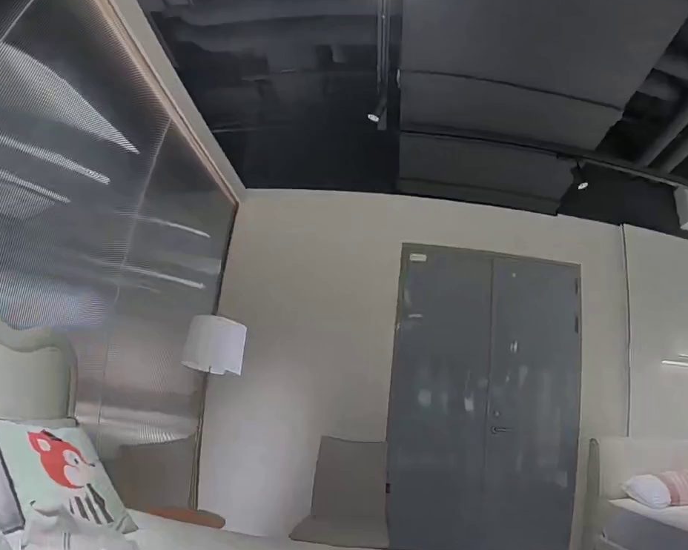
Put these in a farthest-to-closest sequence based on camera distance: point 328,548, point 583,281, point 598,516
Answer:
1. point 583,281
2. point 598,516
3. point 328,548

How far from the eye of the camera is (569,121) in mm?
2275

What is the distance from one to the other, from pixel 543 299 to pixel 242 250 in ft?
7.890

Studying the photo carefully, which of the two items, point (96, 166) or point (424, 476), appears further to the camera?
point (424, 476)

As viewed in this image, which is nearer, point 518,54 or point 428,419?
point 518,54

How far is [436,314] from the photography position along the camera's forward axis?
3049mm

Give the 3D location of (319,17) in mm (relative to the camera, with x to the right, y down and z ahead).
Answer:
(-232, -1822, 2682)

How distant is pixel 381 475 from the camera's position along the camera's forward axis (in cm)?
198.8

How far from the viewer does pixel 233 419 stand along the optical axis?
2.910 m

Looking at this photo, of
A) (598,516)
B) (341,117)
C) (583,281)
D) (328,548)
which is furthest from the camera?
(341,117)

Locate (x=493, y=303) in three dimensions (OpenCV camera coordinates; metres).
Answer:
(1.115, 0.191, 3.032)

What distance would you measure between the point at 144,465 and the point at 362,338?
1714mm

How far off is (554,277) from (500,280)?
0.463 m

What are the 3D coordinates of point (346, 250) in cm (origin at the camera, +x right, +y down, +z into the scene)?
(1.7, -19.4, 330.3)

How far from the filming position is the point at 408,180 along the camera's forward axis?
3291 mm

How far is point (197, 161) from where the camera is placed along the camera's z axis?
9.252ft

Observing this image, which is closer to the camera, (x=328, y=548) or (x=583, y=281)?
(x=328, y=548)

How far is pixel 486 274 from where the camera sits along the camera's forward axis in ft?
10.229

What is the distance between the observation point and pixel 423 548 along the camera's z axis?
8.060ft

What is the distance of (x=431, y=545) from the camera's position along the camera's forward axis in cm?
245.9

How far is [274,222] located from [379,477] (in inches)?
87.17

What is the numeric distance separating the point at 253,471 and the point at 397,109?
8.754 ft

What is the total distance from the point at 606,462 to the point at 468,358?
1277mm
